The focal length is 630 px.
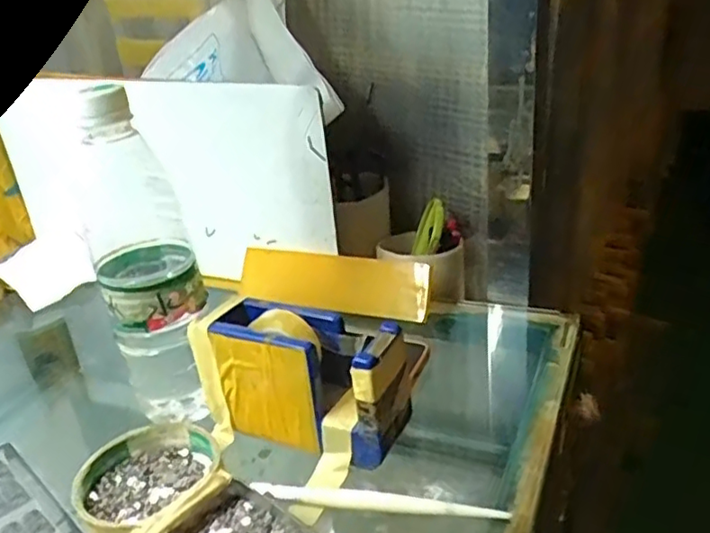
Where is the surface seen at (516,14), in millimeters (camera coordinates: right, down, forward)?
(117, -182, 455)

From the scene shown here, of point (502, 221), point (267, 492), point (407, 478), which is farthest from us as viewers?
point (407, 478)

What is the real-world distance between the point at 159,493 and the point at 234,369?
0.084 m

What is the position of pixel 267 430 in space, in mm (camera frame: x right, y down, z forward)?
(-57, 106, 407)

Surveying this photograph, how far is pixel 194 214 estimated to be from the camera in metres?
0.642

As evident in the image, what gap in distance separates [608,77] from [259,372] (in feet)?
1.806

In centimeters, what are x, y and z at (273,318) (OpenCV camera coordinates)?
(-5.0, 3.2, 38.4)

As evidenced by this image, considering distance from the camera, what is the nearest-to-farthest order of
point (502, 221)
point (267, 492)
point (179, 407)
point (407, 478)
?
1. point (267, 492)
2. point (179, 407)
3. point (502, 221)
4. point (407, 478)

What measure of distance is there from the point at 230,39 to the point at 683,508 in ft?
1.884

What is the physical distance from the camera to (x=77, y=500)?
359mm

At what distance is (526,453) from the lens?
15.36 inches

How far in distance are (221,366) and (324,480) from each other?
3.77 inches

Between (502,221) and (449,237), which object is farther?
(449,237)

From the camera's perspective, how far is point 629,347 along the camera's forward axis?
1.095 meters

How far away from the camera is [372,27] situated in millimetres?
623

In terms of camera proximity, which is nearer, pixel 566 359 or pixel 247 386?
pixel 247 386

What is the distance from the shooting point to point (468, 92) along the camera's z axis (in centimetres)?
56.6

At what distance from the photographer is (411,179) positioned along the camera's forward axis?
654mm

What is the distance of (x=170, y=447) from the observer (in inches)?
16.15

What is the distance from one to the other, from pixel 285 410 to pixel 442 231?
25.5 cm

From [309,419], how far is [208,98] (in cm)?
32.0

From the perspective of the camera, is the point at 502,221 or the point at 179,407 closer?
the point at 179,407

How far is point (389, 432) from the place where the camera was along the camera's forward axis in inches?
14.87
